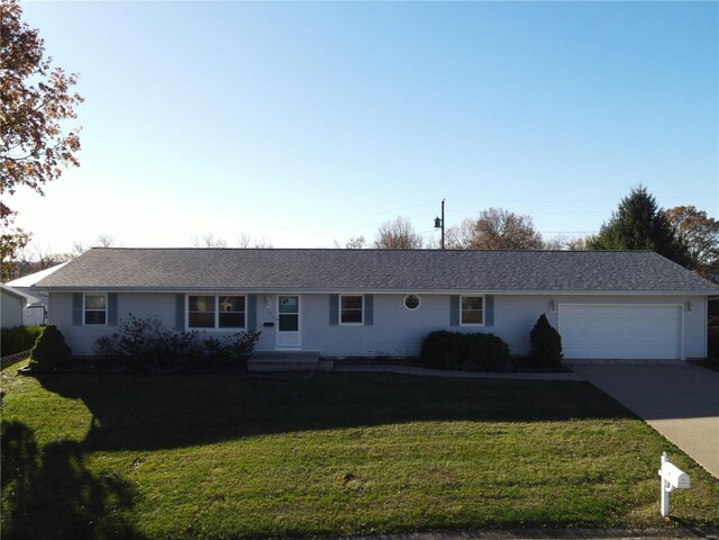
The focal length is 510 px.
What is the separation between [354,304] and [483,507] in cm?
1013

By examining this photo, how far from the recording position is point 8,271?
1842 centimetres

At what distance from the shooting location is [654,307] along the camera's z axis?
16203 millimetres

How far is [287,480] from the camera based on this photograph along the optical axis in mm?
7293

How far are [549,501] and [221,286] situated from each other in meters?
11.7

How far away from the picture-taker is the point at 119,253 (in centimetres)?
1939

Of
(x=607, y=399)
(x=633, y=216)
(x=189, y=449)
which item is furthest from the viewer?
(x=633, y=216)

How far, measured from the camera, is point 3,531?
20.6 ft

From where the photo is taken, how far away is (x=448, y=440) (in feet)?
28.9

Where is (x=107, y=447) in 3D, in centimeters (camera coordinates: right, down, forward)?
(-451, 316, 903)

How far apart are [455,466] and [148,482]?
4.58 meters

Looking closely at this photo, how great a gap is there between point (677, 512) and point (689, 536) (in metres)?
0.50

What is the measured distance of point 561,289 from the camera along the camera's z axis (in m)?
15.7

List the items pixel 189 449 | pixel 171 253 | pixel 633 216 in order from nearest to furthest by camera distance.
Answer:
1. pixel 189 449
2. pixel 171 253
3. pixel 633 216

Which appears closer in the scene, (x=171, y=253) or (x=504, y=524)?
(x=504, y=524)

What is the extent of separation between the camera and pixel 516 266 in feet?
58.9

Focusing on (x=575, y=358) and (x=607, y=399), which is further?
(x=575, y=358)

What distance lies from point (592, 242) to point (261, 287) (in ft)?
83.1

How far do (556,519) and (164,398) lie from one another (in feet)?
29.6

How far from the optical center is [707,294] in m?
15.5

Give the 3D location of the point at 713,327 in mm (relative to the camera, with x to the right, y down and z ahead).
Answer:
(12984, 2119, 18516)

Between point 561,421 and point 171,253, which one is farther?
point 171,253

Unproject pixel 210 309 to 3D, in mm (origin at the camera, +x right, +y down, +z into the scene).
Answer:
(-4753, 1274, 16141)
